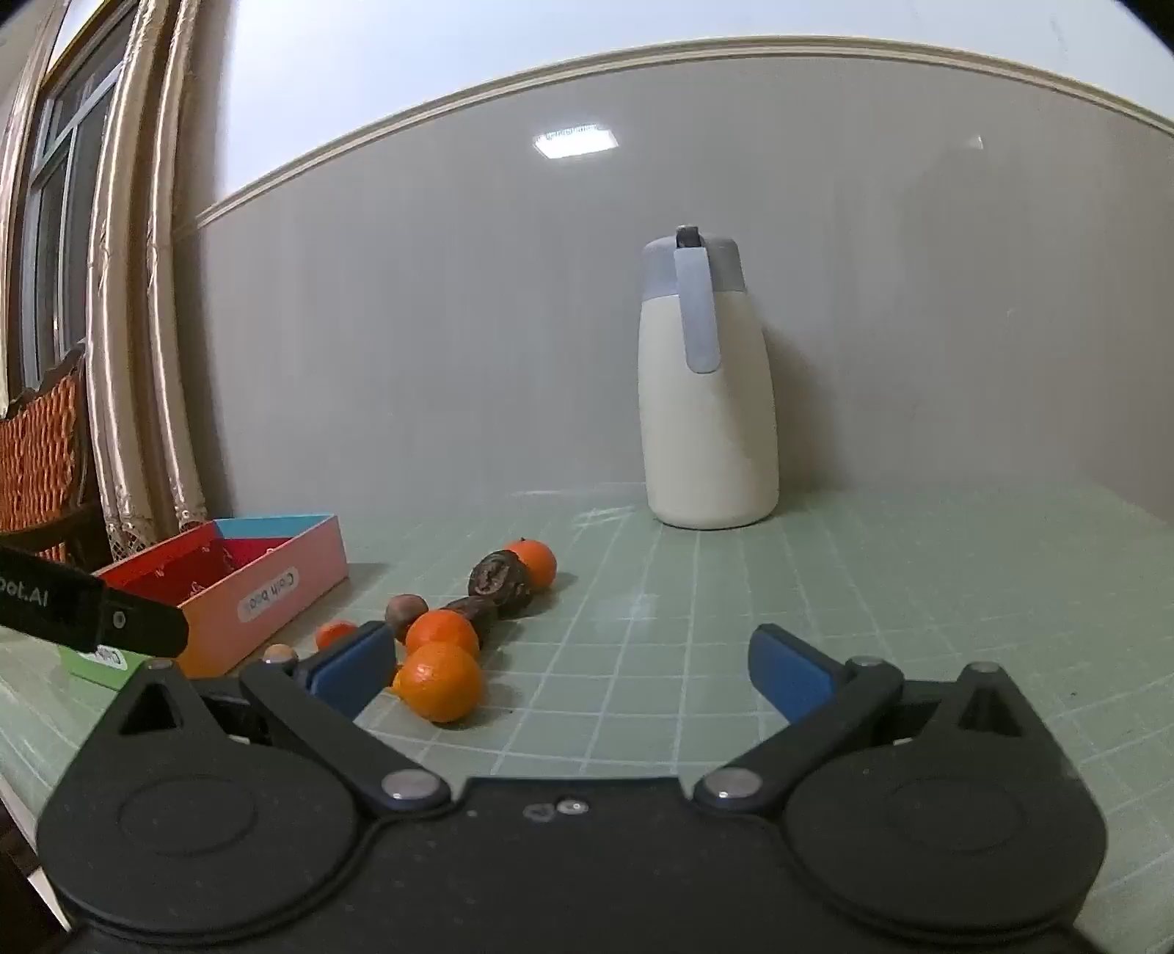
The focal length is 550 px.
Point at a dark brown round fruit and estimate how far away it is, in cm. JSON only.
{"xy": [499, 577], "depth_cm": 34.5}
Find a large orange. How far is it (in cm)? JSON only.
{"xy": [438, 680], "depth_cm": 22.7}
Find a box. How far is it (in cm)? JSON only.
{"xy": [238, 577], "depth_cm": 32.1}
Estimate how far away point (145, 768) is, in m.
0.046
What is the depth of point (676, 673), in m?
0.262
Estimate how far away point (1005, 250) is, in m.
0.424
